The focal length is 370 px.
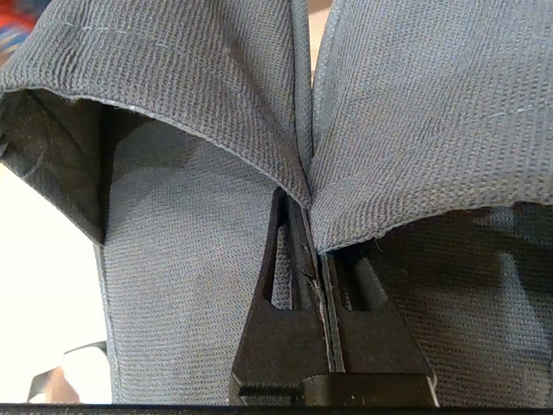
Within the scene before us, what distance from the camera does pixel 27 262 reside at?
3.593 feet

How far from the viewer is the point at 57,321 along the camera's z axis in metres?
0.986

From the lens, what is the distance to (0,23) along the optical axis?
1.893 feet

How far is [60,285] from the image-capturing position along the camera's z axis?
0.967 meters

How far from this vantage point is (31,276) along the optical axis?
1.080 m

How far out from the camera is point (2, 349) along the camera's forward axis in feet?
3.968
